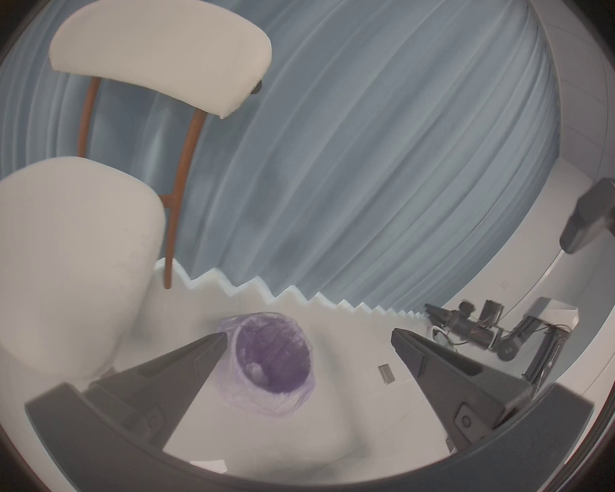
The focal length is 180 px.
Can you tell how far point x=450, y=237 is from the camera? 0.925 m
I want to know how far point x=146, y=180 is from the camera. 0.368 m
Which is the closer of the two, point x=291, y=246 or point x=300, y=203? Point x=300, y=203
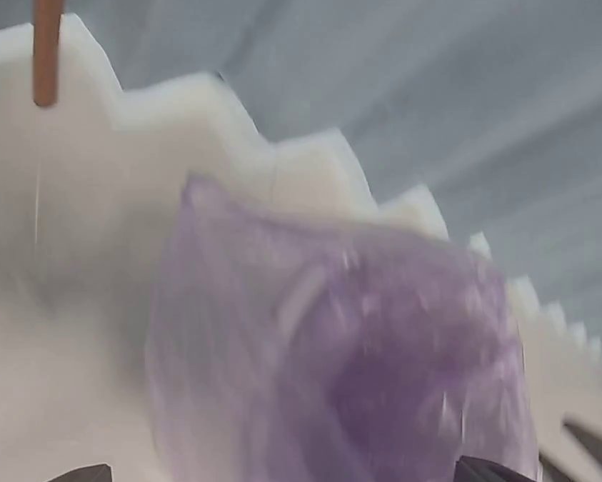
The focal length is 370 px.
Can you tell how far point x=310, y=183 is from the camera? 0.566 m
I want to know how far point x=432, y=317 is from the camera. 0.253 m
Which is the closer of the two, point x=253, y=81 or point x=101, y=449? Point x=101, y=449
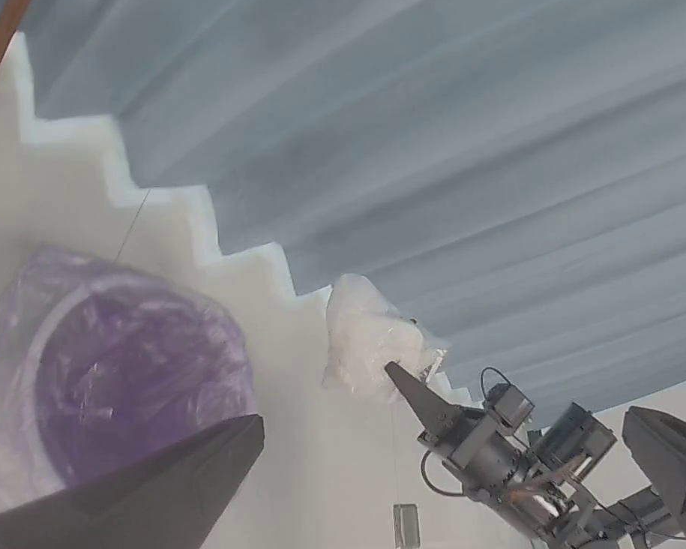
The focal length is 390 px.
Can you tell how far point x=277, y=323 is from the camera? 0.877 m
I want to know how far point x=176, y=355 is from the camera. 0.429 m
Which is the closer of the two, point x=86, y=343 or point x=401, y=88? Point x=86, y=343
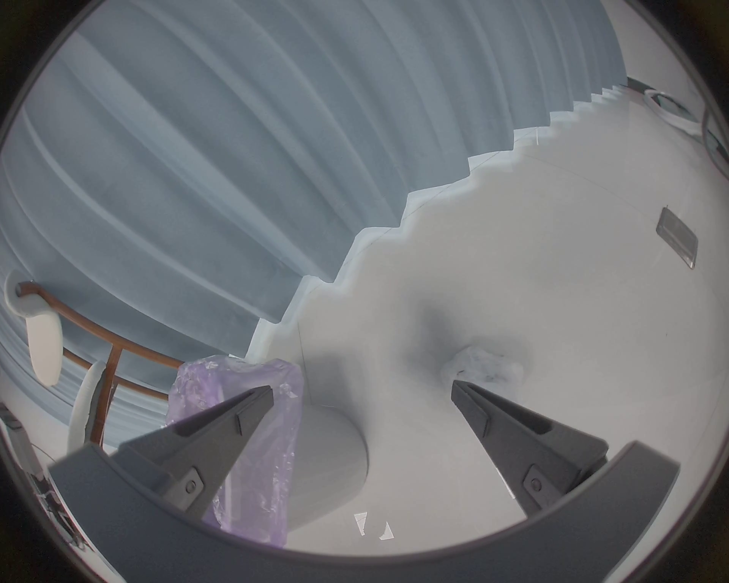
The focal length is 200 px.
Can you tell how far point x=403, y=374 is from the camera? 0.310 m
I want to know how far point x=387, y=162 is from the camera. 0.395 m
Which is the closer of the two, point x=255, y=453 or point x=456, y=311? Point x=255, y=453
